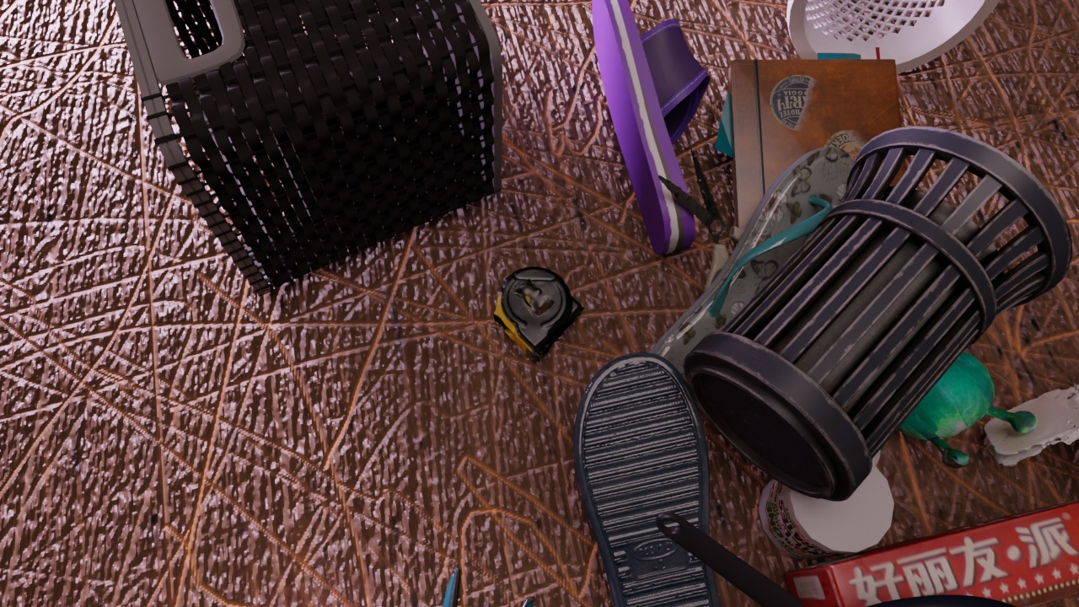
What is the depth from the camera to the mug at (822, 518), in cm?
61.0
